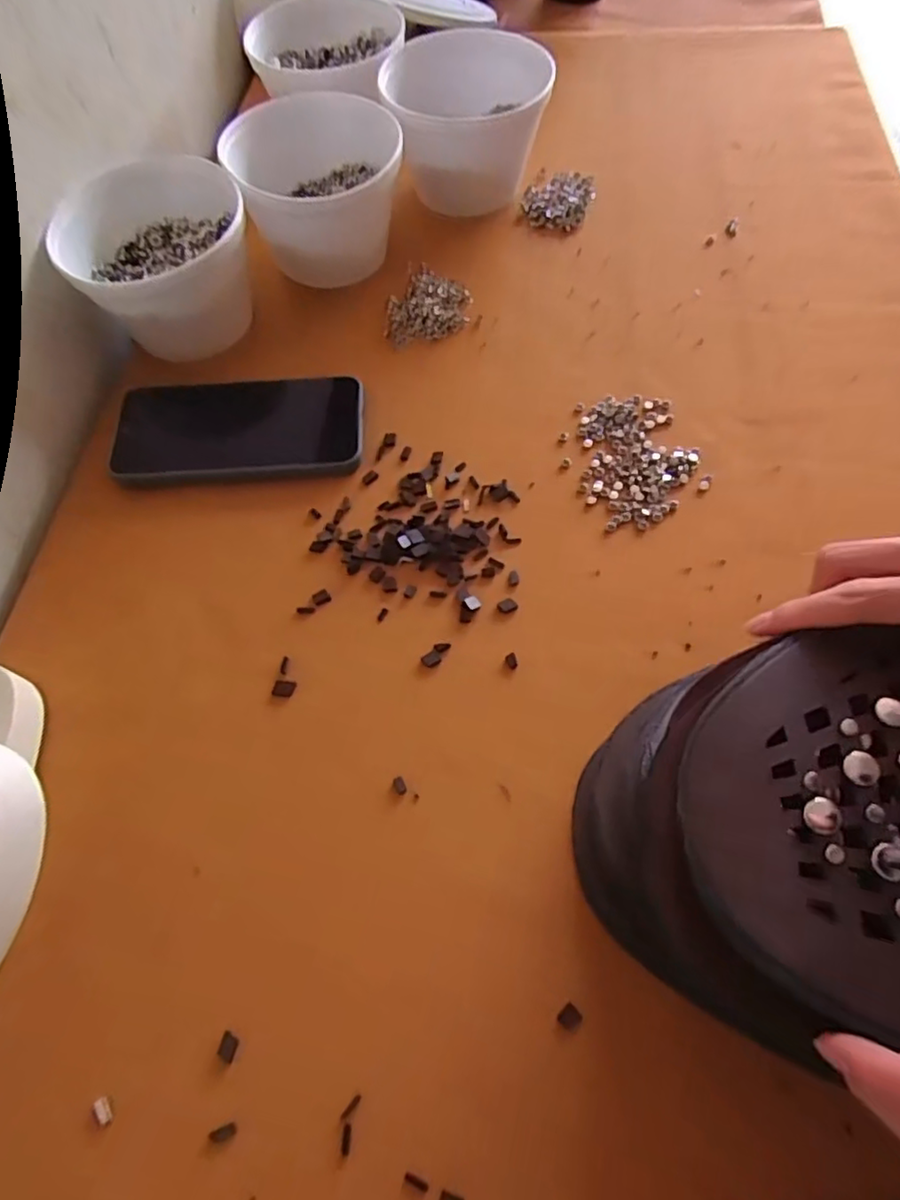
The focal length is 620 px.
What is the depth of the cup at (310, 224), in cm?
46.8
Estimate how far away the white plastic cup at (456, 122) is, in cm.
50.0
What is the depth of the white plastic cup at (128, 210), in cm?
43.9
